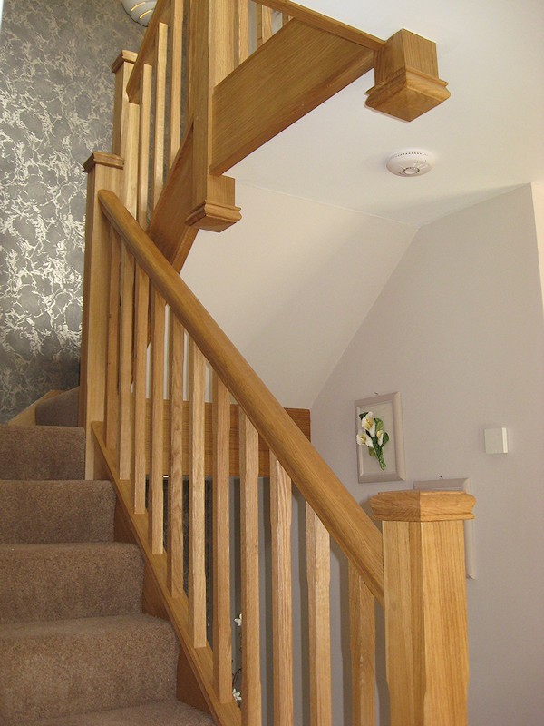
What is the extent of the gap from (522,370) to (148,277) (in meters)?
1.30

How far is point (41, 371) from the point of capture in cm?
394

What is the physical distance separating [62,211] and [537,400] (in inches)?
108

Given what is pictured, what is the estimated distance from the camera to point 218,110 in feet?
7.66

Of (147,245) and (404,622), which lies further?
(147,245)

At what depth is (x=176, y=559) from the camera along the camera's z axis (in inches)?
81.0

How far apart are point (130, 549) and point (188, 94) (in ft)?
4.94

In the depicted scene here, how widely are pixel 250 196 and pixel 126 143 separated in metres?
0.65

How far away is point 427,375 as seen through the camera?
9.87ft

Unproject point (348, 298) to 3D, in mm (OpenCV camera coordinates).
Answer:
(325, -275, 3248)

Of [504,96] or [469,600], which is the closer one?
[504,96]

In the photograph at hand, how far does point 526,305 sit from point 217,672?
1.59 m

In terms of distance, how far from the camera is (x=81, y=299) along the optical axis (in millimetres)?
4125

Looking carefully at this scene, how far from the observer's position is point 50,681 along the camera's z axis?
1813 millimetres

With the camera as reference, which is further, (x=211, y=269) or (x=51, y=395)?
(x=51, y=395)

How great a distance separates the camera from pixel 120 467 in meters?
2.45

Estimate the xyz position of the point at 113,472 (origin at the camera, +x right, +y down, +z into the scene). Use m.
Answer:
(-0.51, 0.35, 2.48)

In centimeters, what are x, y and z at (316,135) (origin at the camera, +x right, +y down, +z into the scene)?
(13, -67, 226)

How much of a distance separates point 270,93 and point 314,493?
1176 mm

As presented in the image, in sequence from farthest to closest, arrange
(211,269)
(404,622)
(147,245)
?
1. (211,269)
2. (147,245)
3. (404,622)

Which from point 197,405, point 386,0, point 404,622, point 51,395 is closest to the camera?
point 404,622

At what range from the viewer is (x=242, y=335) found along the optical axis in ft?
10.7

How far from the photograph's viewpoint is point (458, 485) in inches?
111
